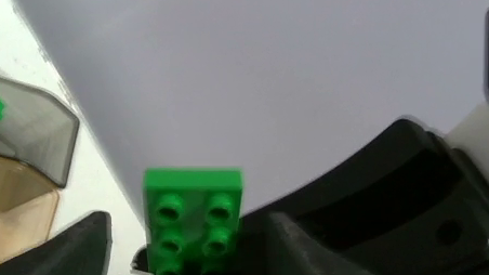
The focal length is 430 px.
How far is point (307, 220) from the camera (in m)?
0.158
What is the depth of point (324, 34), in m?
0.420
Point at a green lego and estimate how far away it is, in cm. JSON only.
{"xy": [194, 203], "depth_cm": 12.0}
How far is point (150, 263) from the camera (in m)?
0.146
